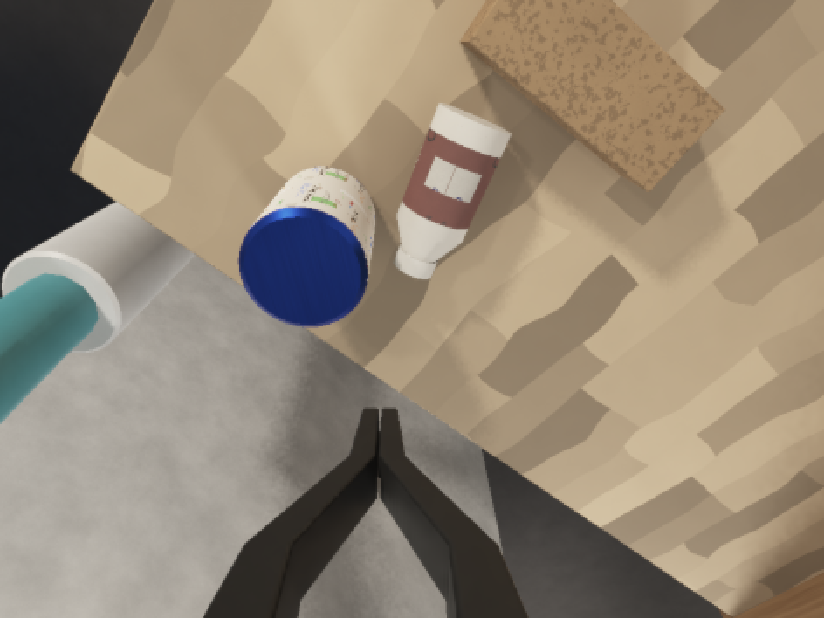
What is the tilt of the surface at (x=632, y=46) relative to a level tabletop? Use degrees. 0
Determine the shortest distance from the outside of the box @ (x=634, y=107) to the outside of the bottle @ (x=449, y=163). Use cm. 2.3
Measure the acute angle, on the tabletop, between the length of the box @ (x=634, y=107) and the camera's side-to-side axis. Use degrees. 35
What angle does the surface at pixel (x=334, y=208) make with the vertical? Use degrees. 1
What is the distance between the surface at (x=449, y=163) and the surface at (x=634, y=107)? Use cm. 11.1
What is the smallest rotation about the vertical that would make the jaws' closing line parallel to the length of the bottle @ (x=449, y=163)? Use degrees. 69
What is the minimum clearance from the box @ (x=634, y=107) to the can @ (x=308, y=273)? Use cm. 11.0
